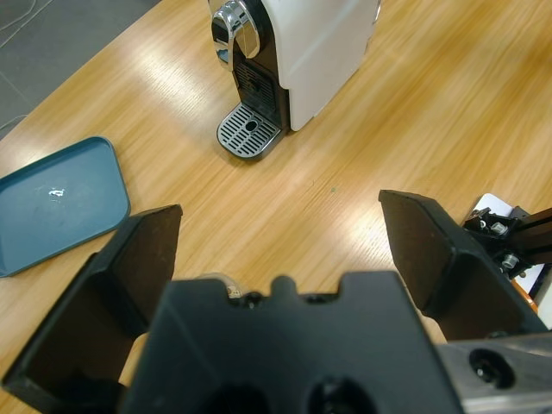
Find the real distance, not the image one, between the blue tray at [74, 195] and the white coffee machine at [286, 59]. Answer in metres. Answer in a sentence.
The distance of the blue tray at [74, 195] from the white coffee machine at [286, 59] is about 0.379 m.
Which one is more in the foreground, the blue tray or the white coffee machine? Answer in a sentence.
In the comparison between the blue tray and the white coffee machine, the closer to the camera is the white coffee machine.
